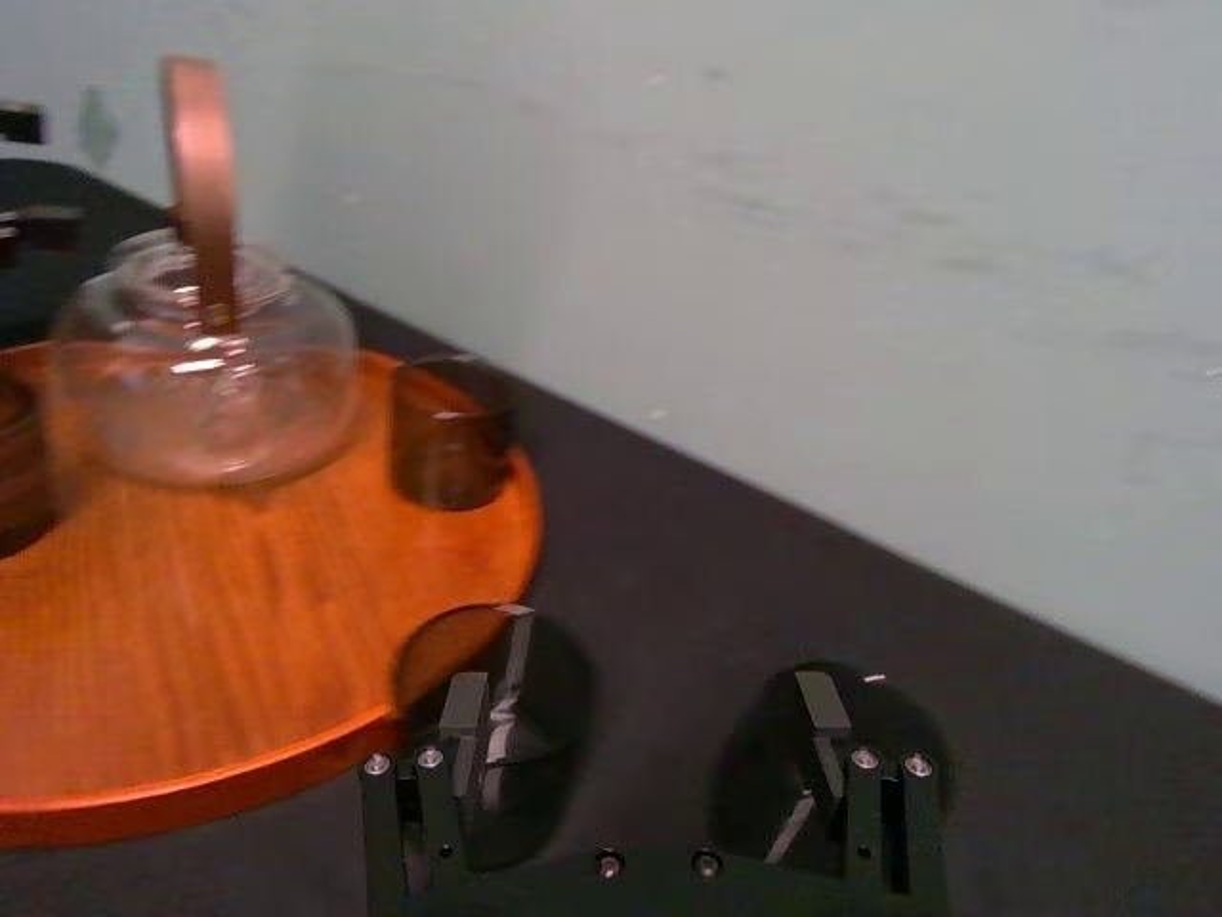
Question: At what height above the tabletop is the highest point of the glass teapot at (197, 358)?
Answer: 179 mm

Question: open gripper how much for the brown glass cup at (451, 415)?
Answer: 59 mm

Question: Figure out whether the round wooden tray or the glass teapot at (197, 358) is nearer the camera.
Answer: The round wooden tray

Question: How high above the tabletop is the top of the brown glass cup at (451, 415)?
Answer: 62 mm

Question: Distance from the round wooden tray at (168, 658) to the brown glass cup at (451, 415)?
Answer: 153 mm

